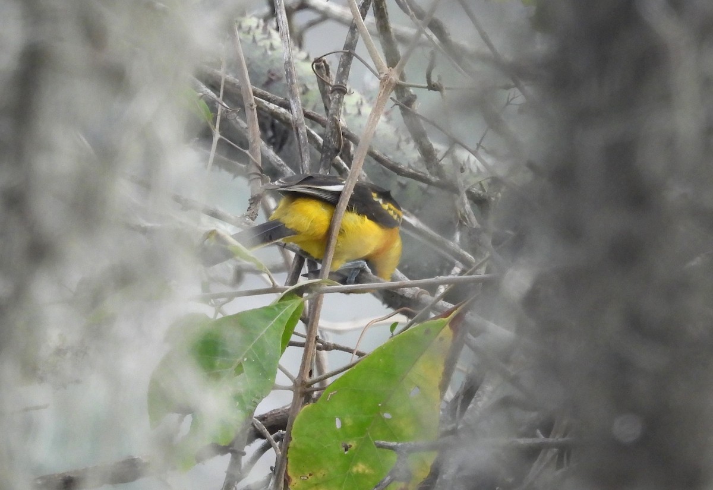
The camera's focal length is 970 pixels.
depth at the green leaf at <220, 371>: 0.701 m
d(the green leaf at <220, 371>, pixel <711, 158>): 0.372 m
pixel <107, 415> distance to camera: 0.524 m
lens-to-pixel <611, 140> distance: 0.508 m
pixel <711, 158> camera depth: 0.506 m
